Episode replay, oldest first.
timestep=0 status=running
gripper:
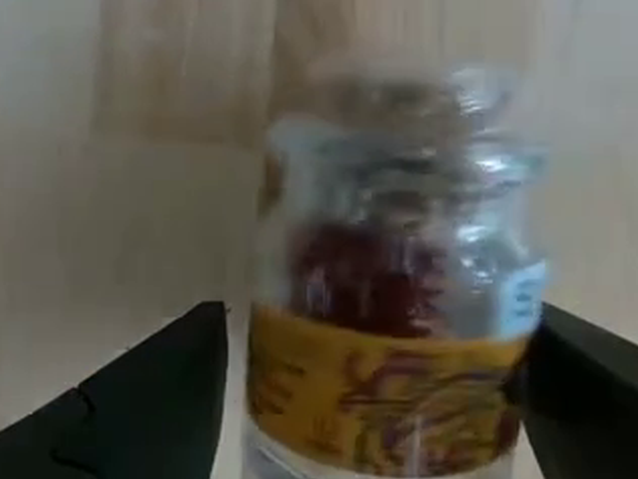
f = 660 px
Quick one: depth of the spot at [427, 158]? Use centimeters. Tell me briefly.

8.1 cm.

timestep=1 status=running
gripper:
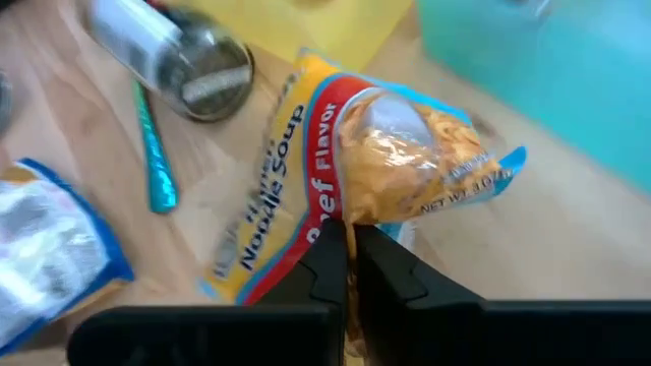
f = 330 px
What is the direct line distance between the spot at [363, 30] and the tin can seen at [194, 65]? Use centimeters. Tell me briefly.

approx 10.9 cm

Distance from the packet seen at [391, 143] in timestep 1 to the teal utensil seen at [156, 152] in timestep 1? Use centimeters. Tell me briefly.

About 18.1 cm apart.

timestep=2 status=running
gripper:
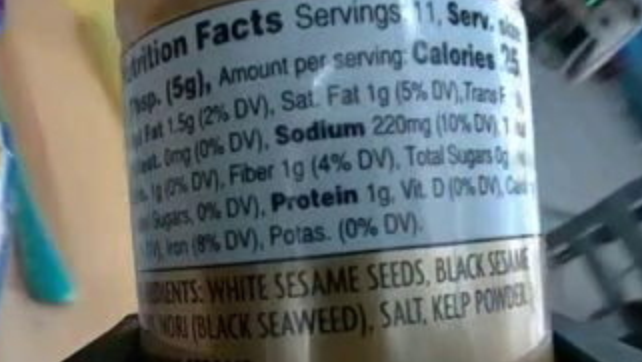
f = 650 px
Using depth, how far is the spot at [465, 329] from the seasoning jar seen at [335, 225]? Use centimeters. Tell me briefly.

Around 1.9 cm, point to point.

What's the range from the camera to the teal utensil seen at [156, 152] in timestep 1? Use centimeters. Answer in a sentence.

It's 21.9 cm away.

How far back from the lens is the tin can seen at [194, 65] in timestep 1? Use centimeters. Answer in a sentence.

I'd estimate 17.4 cm.

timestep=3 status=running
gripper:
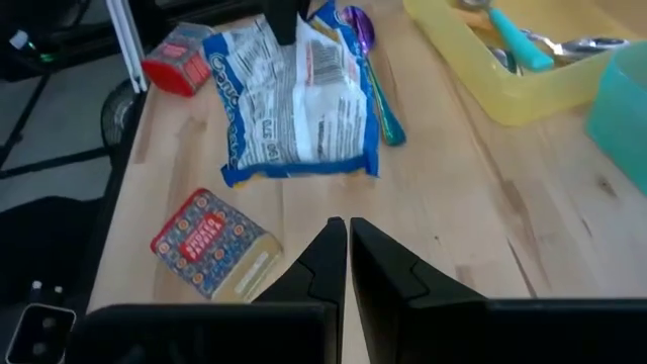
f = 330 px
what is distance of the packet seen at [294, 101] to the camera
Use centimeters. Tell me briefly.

Looks like 18.9 cm.

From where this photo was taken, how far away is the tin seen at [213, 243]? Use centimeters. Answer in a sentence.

The tin seen at [213, 243] sits about 25.2 cm away.

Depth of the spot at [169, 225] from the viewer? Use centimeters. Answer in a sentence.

The camera is 26.6 cm from the spot at [169, 225].

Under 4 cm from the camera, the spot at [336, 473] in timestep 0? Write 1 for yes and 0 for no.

0

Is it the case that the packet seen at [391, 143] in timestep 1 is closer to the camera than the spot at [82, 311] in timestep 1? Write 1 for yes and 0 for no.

1

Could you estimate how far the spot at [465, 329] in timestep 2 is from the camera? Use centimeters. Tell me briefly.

Close to 7.2 cm.

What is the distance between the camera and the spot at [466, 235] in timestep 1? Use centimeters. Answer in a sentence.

The depth is 16.5 cm.

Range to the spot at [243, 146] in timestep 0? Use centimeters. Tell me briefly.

About 10.9 cm.

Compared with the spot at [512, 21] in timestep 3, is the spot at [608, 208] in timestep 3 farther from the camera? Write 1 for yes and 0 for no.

0

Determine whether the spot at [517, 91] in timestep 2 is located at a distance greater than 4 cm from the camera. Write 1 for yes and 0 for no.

1

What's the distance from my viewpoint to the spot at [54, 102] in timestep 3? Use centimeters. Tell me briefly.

Looks like 206.7 cm.

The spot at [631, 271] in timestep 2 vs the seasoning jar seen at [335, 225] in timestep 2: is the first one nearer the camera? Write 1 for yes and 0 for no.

0

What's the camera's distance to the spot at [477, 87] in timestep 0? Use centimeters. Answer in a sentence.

It's about 11.0 cm away.

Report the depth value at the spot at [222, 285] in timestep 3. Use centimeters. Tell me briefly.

Roughly 23.0 cm.

